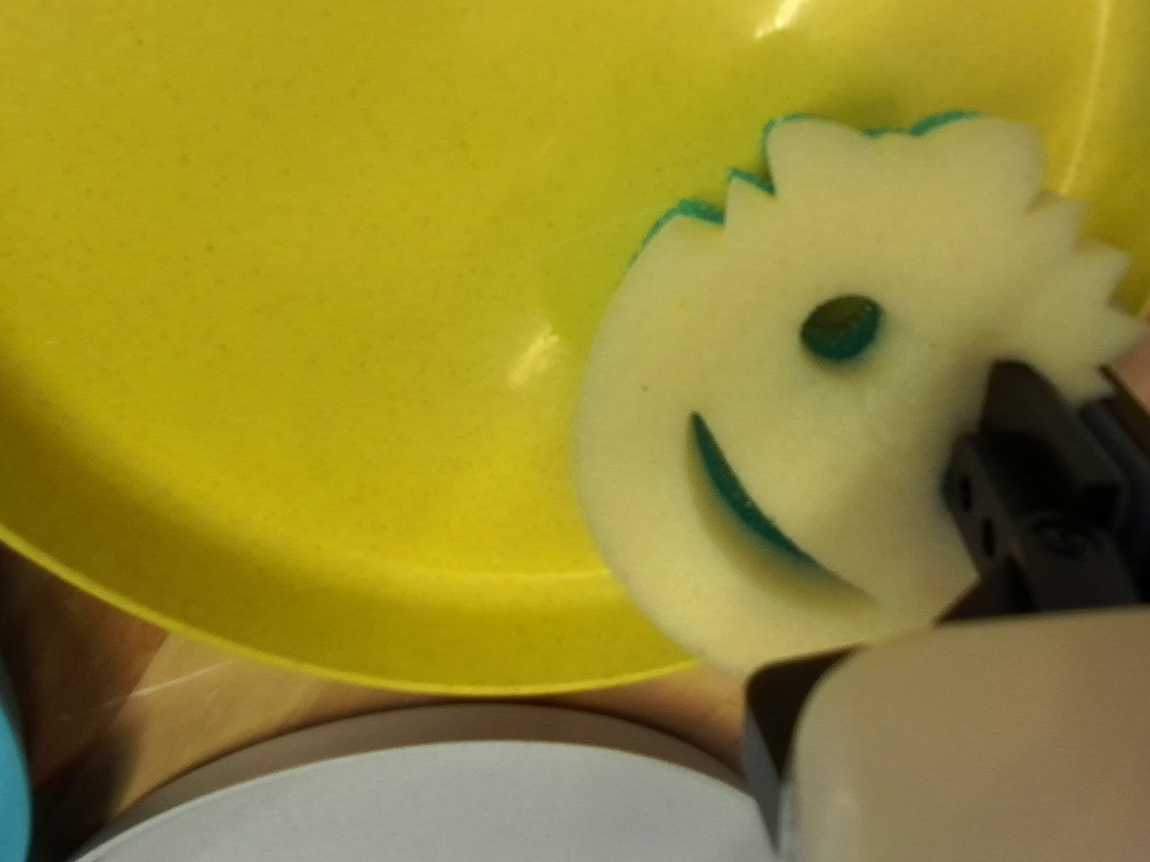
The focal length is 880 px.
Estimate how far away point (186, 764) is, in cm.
22.9
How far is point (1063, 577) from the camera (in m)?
0.105
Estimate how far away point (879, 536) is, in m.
0.157
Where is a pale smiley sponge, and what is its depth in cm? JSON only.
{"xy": [734, 548], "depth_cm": 16.2}
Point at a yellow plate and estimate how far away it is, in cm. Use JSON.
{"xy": [280, 212], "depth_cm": 16.0}
